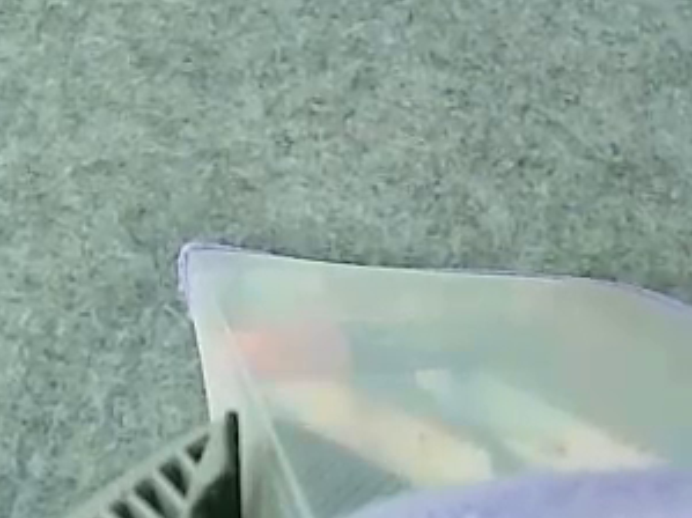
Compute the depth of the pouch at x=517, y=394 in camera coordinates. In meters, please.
0.241

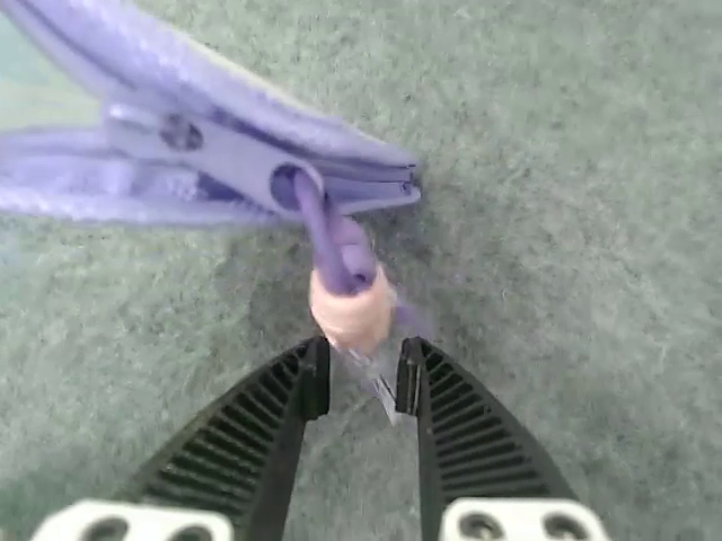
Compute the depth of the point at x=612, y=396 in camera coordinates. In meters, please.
0.218

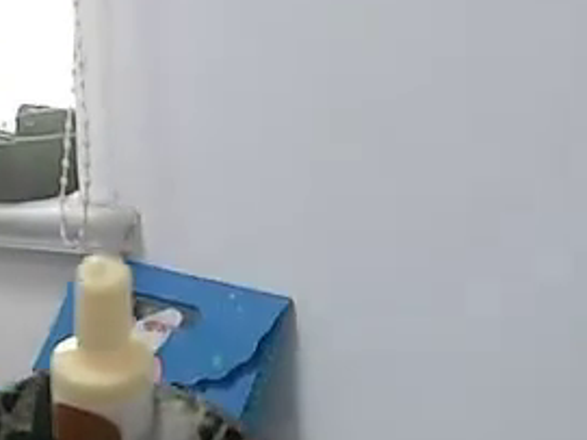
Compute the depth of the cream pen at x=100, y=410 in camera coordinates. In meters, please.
0.113

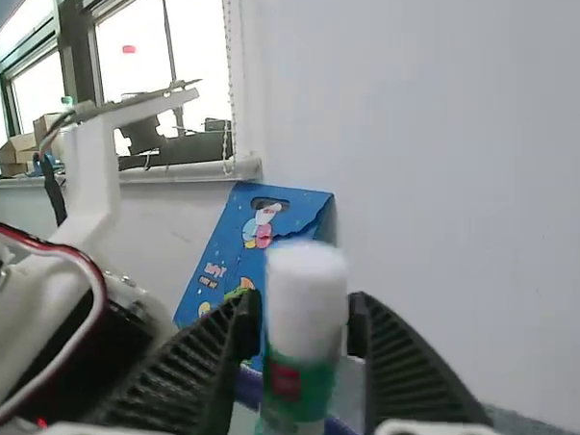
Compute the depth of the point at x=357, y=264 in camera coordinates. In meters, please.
0.544

